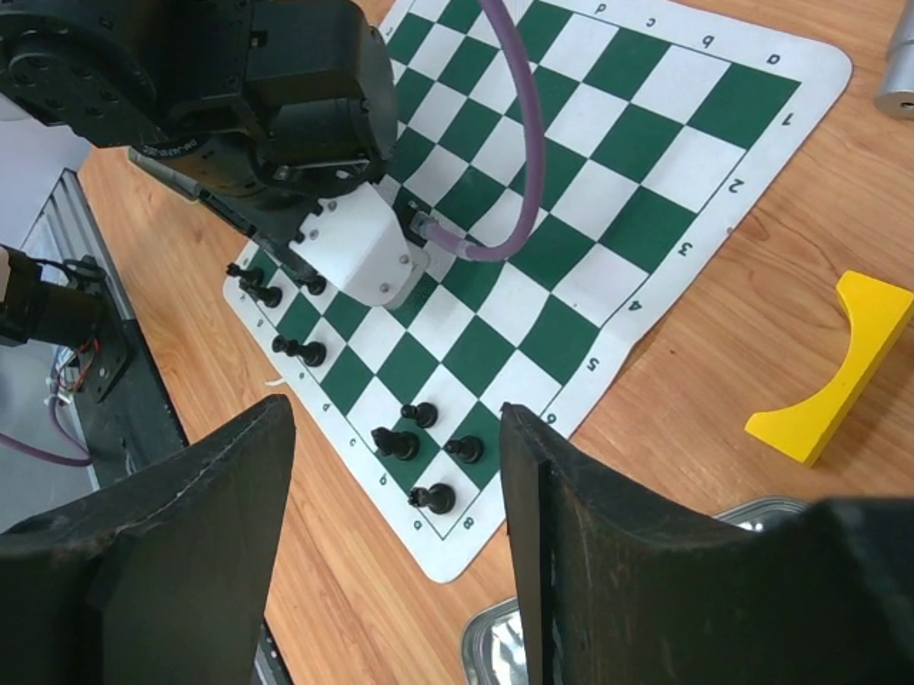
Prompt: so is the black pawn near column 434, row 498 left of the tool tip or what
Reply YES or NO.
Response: NO

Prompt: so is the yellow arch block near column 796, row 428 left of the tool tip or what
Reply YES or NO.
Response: NO

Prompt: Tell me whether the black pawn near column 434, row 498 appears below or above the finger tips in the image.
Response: below

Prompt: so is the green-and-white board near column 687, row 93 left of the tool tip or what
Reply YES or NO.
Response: NO

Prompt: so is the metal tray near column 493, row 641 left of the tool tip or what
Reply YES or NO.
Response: NO

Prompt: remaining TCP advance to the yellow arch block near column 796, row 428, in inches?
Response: 1.7 in

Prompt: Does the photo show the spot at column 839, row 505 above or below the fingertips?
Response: below

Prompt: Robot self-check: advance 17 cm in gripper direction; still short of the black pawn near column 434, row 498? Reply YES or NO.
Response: NO

